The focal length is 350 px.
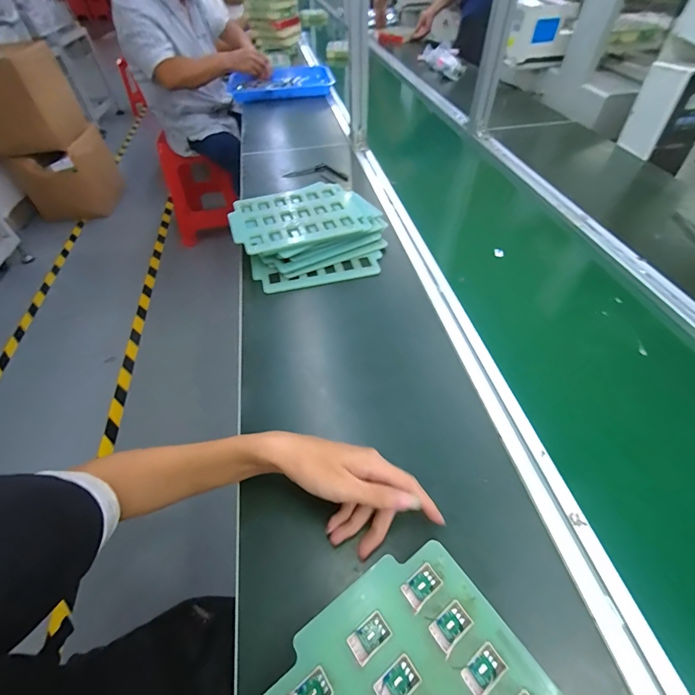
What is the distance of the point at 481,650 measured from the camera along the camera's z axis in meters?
0.264

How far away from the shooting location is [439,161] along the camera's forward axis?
2.090 meters

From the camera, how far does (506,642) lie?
0.266 m

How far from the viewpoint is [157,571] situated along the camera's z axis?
0.958 m

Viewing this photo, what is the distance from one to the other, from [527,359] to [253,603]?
1128 mm

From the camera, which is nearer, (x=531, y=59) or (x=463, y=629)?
(x=463, y=629)

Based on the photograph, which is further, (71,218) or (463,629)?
(71,218)

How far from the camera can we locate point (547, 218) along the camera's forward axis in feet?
3.796

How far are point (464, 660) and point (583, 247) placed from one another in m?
1.180

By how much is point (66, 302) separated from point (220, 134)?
114.6 cm

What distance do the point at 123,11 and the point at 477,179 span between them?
4.333ft

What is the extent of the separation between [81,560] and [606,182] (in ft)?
4.295

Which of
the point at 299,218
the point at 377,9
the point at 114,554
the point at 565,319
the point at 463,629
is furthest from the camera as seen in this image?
the point at 377,9

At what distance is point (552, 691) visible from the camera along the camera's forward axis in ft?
0.818

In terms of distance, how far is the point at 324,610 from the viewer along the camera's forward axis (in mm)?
282

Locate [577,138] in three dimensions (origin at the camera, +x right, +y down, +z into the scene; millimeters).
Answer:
(727, -660, 1108)

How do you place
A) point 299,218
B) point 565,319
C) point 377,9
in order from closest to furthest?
point 299,218 < point 565,319 < point 377,9

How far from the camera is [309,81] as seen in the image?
4.335 ft

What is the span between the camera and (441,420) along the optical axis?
22.63 inches

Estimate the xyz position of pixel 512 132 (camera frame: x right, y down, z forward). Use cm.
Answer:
(55.2, -71.9, 117.6)

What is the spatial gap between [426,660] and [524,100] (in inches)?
60.34

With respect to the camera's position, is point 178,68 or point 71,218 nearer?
point 178,68

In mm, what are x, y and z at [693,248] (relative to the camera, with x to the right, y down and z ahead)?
(936, -268, 950)
